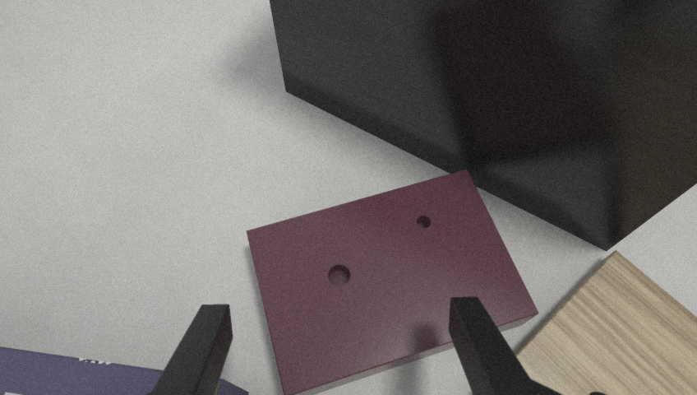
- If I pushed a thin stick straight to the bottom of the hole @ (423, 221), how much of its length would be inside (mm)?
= 8
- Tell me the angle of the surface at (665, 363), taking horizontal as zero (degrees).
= 0
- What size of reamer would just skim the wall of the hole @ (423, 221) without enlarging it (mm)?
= 6
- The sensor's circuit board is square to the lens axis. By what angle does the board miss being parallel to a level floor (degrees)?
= 28
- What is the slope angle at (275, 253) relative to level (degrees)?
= 0
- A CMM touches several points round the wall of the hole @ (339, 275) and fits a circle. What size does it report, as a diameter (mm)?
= 9
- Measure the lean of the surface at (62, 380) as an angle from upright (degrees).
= 90
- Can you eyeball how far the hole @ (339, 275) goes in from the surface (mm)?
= 7
